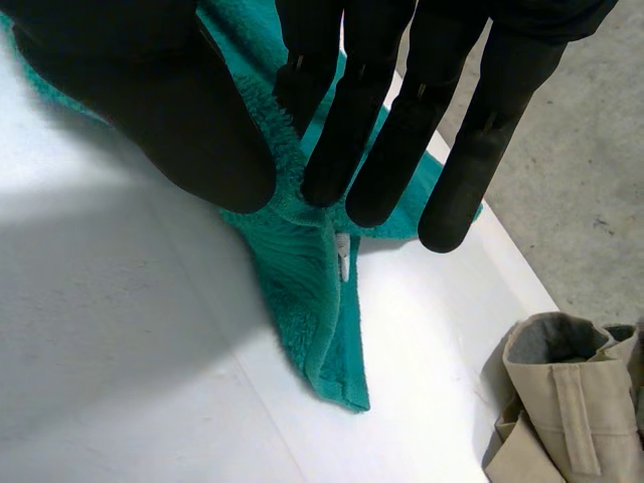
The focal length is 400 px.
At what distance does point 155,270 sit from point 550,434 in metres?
0.235

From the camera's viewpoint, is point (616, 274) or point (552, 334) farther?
point (616, 274)

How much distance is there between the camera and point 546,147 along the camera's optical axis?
1.799ft

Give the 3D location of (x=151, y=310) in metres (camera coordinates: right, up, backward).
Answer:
(-0.056, -0.024, -0.133)

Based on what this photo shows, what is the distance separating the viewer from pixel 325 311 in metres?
0.157

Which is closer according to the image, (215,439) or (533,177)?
(215,439)

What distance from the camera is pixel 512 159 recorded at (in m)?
0.574

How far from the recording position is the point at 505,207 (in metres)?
0.592

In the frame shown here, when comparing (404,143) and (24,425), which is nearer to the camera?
(24,425)

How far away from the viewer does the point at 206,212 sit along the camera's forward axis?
173 millimetres

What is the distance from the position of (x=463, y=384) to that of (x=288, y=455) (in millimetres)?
157

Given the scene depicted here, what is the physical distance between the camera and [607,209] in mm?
527

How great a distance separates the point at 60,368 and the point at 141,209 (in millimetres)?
64

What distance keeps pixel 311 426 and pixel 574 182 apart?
545mm

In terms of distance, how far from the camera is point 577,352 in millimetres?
352

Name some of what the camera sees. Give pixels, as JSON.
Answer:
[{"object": "small white tag", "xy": [342, 258]}]

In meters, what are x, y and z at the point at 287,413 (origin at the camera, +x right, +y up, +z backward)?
(-0.012, -0.066, -0.150)

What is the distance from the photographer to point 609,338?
30.3cm
